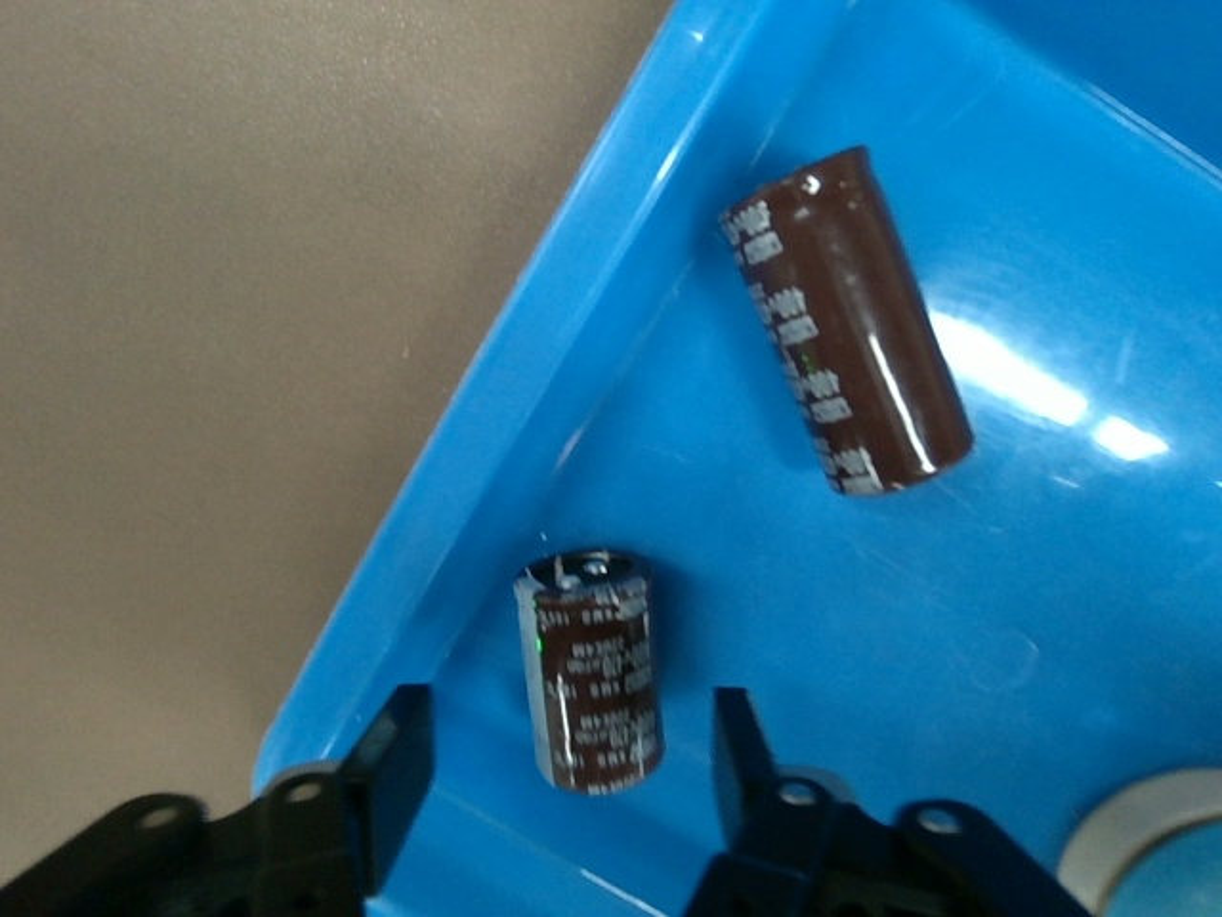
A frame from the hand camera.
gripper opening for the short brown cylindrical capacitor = 0.03 m
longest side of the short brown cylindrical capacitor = 0.05 m
